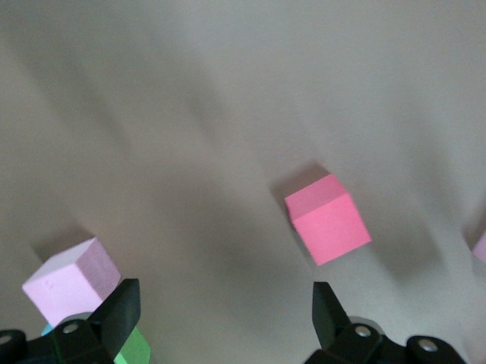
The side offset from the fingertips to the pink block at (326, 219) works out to 8.8 cm to the right.
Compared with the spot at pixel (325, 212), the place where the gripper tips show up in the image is lower.
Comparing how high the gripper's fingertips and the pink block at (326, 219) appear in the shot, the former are lower.
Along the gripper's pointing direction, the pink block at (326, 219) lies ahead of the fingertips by 11.9 cm.
